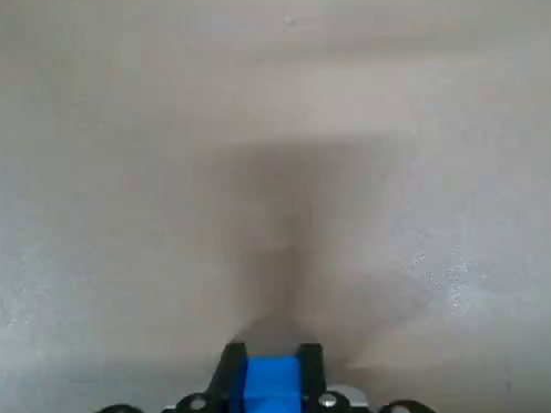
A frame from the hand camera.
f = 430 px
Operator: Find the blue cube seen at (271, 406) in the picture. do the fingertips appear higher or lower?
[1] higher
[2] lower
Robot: 1
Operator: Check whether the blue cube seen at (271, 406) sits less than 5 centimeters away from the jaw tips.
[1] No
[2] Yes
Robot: 2
